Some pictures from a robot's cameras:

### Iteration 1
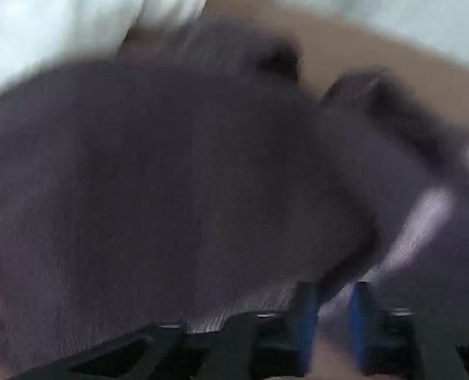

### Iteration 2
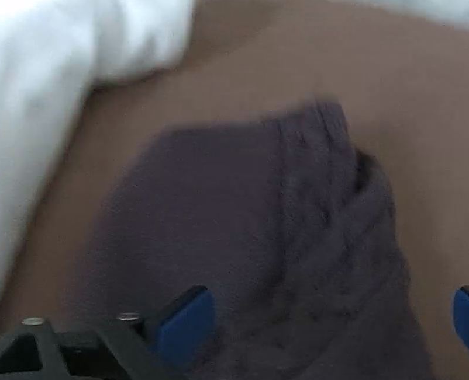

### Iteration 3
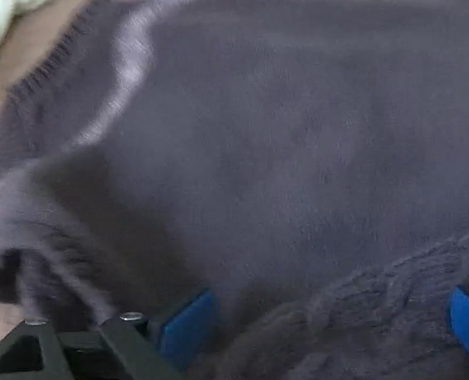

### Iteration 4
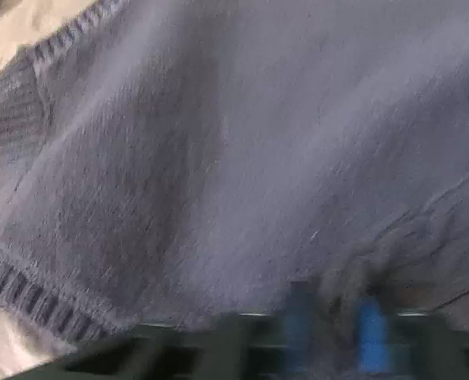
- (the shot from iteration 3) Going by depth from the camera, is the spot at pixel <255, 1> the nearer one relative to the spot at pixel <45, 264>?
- No
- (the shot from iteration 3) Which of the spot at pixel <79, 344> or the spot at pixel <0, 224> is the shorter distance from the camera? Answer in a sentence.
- Of the spot at pixel <0, 224> and the spot at pixel <79, 344>, the one nearer the lens is the spot at pixel <79, 344>.
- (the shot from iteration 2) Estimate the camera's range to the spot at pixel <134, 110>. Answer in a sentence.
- Looking through the camera, the spot at pixel <134, 110> is about 28.6 cm away.
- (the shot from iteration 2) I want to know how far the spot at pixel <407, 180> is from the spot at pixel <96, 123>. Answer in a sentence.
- The distance from the spot at pixel <407, 180> to the spot at pixel <96, 123> is 20.3 cm.
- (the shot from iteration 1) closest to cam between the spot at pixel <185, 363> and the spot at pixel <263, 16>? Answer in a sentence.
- Looking at the spot at pixel <185, 363> and the spot at pixel <263, 16>, what sits nearer the lens is the spot at pixel <185, 363>.
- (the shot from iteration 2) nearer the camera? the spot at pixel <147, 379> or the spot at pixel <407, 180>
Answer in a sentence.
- Between the spot at pixel <407, 180> and the spot at pixel <147, 379>, the nearer to the camera turns out to be the spot at pixel <147, 379>.
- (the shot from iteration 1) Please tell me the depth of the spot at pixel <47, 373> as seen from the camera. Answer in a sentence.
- Seen from the camera, the spot at pixel <47, 373> lies at a depth of 7.4 cm.
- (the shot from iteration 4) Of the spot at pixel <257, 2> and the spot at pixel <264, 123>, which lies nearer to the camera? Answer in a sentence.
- Between the spot at pixel <257, 2> and the spot at pixel <264, 123>, the one closer to the camera is the spot at pixel <264, 123>.
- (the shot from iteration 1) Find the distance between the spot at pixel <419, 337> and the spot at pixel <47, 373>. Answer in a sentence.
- Measured point to point, the spot at pixel <419, 337> and the spot at pixel <47, 373> are 7.6 cm apart.
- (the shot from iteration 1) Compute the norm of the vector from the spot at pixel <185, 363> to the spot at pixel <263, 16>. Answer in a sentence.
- The straight-line distance between the spot at pixel <185, 363> and the spot at pixel <263, 16> is 44.8 cm.
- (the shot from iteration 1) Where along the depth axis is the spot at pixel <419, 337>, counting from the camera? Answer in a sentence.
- The depth of the spot at pixel <419, 337> is 8.2 cm.
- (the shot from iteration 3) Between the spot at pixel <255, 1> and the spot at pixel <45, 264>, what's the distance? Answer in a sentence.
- The estimated distance from the spot at pixel <45, 264> to the spot at pixel <255, 1> is 22.8 cm.
